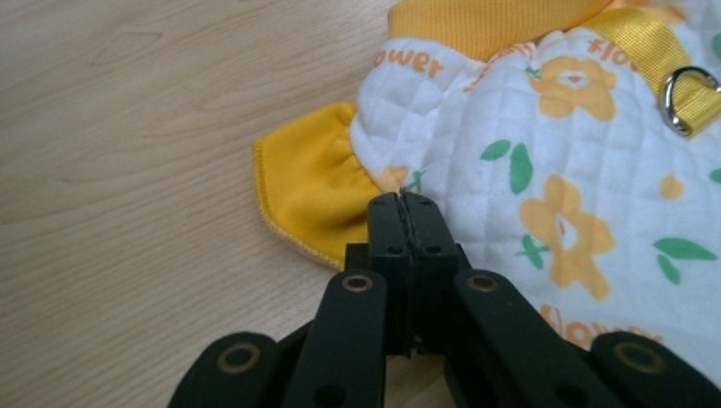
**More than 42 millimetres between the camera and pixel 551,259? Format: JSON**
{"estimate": true}

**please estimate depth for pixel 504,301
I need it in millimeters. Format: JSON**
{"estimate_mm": 65}

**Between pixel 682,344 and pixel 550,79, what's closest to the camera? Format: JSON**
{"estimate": "pixel 682,344"}

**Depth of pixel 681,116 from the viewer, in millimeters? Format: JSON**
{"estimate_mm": 104}

